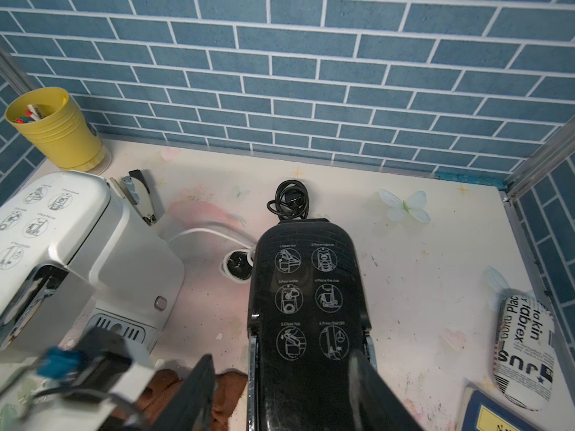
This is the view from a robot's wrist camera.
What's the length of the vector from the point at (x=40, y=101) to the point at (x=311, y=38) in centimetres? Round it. Approximately 58 centimetres.
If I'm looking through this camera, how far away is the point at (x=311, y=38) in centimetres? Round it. Approximately 44 centimetres.
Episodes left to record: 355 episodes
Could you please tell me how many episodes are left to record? There are 355 episodes left to record.
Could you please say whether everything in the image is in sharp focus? No, the gripper parts closest to the camera are blurry, while most of the scene behind them is fairly clear.
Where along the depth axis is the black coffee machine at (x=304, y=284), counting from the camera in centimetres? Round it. Approximately 20 centimetres.
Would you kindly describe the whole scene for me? A pale, slightly stained surface with butterfly decorations sits against a wall with a blue brick pattern and white lines. A black appliance stands near the middle with a coiled black cable behind it, and a white appliance is on the left near a yellow bucket holding pens. A white container with dark lettering is on the right, and some brown fabric and dark gripper fingers appear along the bottom edge.
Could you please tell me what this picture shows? It shows a glossy black appliance and a white one, both with printed instruction icons on top, on a pale surface in front of a blue brick-patterned wall.
